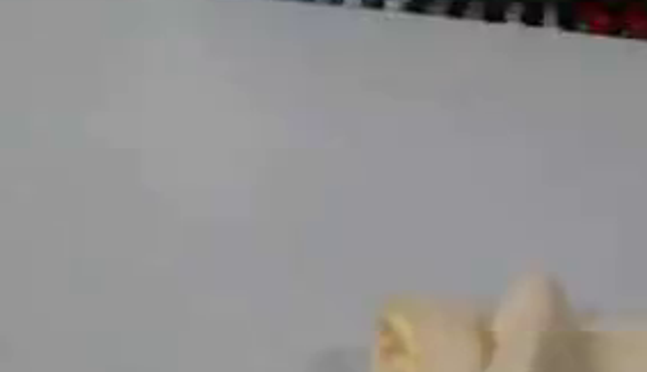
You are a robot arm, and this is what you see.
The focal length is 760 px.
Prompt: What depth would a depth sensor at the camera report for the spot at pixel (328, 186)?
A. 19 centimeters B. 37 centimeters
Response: B.

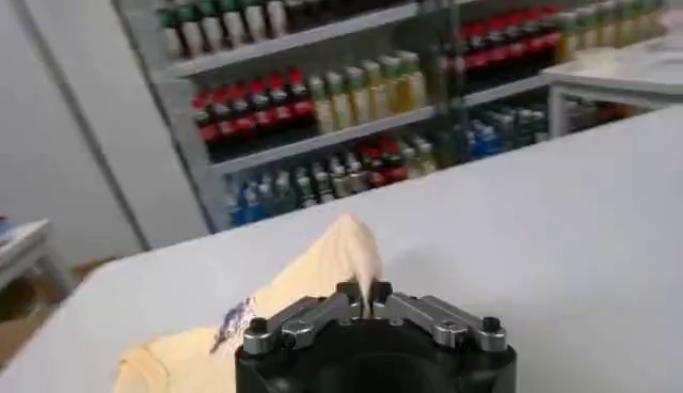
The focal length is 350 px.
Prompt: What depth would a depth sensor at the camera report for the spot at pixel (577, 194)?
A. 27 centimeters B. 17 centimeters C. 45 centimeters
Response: C.

